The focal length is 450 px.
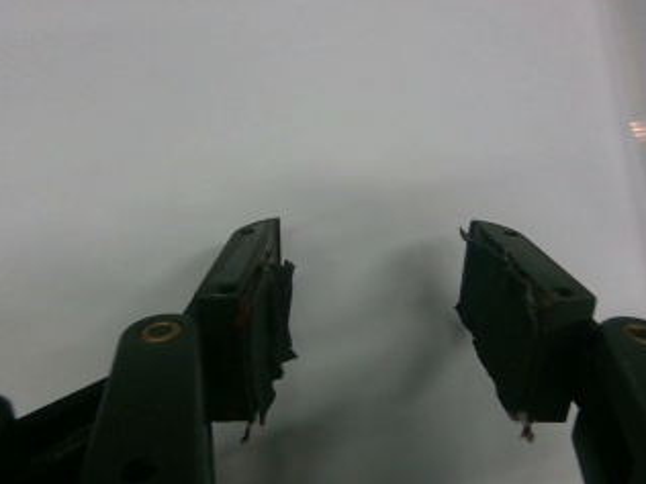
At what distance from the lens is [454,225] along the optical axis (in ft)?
0.46

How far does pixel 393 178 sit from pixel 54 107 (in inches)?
4.61

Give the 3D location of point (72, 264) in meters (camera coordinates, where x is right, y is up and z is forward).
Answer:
(-0.075, -0.007, 0.135)

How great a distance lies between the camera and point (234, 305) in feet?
0.24

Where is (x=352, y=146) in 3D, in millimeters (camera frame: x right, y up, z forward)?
(10, 32, 150)

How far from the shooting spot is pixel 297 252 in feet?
0.46

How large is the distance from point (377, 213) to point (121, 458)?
0.11 meters

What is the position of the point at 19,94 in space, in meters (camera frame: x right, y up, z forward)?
(-0.103, 0.050, 0.153)

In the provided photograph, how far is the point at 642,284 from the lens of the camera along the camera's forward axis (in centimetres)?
13.3

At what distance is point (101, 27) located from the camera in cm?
16.4

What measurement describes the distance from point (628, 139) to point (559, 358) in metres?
0.12

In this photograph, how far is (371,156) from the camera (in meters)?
0.15

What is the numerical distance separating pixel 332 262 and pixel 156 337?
7.4 centimetres

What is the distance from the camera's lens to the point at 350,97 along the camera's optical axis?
157 mm

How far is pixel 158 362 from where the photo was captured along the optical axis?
0.209 ft

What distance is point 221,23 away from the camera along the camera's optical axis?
0.547 feet

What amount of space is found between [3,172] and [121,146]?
37 millimetres

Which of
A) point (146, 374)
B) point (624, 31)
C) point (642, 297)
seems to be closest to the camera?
point (146, 374)

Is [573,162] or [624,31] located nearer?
[573,162]

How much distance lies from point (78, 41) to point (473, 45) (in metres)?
0.14

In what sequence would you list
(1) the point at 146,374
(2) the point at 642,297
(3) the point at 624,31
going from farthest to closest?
(3) the point at 624,31, (2) the point at 642,297, (1) the point at 146,374

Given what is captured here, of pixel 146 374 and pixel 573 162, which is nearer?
pixel 146 374
